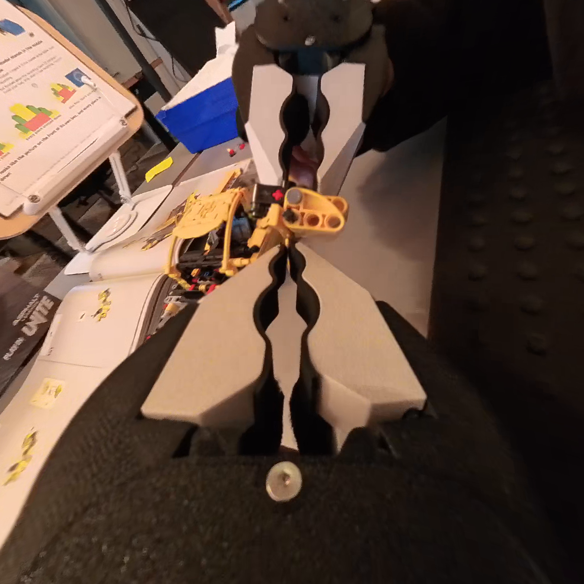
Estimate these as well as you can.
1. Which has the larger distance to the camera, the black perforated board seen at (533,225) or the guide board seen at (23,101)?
guide board
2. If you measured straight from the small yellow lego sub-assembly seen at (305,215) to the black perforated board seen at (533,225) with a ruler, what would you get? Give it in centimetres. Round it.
16
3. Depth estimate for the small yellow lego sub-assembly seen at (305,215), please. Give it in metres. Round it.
0.11
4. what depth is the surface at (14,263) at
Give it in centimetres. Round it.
301
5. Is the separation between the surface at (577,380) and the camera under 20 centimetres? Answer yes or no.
yes
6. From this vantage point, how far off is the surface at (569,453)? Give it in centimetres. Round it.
12
